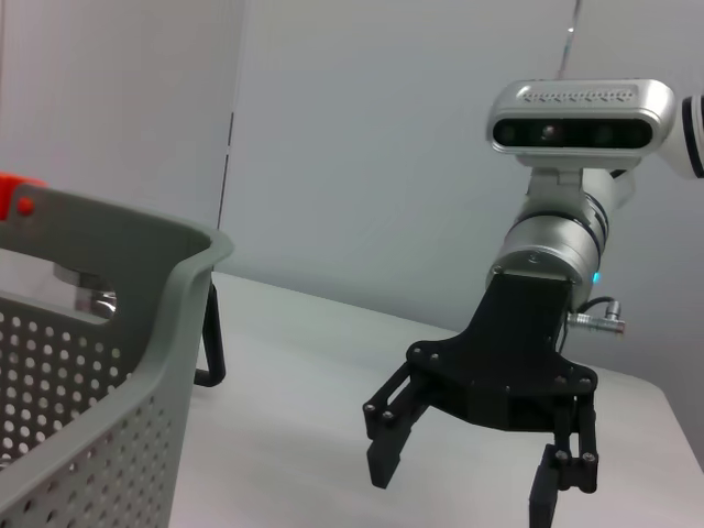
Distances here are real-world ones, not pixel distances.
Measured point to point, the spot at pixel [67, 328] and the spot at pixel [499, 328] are 0.227 meters apart.
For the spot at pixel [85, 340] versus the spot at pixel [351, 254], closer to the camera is the spot at pixel [85, 340].
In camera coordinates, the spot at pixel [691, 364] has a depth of 0.808 meters.
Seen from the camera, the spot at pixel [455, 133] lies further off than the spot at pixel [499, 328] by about 0.451 meters.
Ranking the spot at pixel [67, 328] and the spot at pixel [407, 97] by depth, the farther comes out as the spot at pixel [407, 97].
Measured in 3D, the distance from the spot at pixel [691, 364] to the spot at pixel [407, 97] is 0.467 meters.
